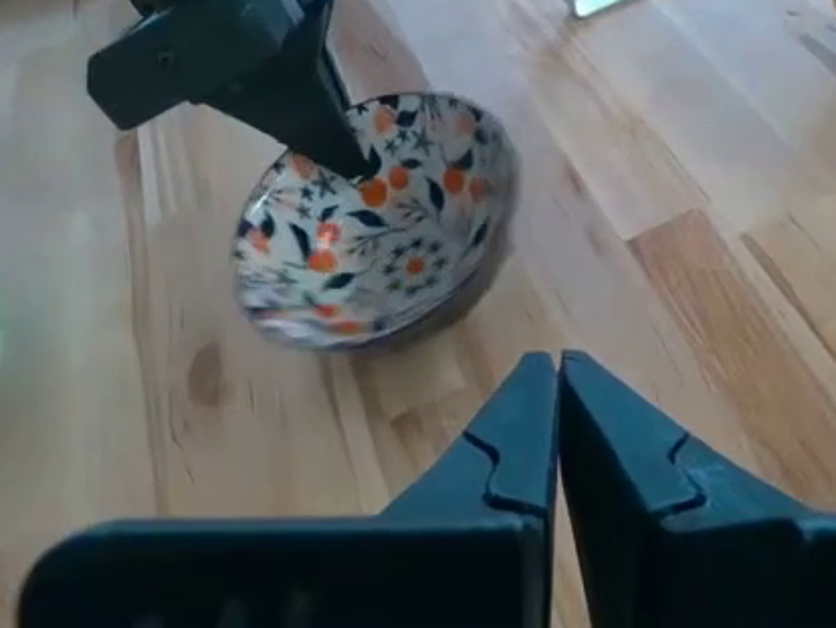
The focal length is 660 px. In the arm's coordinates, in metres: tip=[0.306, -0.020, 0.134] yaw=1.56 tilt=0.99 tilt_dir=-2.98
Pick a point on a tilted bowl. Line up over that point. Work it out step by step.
Tilted bowl: at (378, 215)
Where the gripper would land: (635, 554)
Offset right in the picture ≈ -0.095 m
Offset up in the picture ≈ 0.139 m
Picture right, in the arm's axes = (cos(yaw), sin(yaw)) = (cos(1.56), sin(1.56)) = (0.011, 1.000)
Picture up, in the arm's axes = (-sin(yaw), cos(yaw)) = (-1.000, 0.011)
Move = offset right · picture right + offset up · picture up = -0.095 · (0.011, 1.000) + 0.139 · (-1.000, 0.011) = (-0.140, -0.093) m
Target = tip + move = (0.306, -0.020) + (-0.140, -0.093) = (0.166, -0.113) m
Length of the move = √((-0.140)² + (-0.093)²) = 0.168 m
Lined up already (within 0.02 m)? 0.168 ≥ 0.02, so no
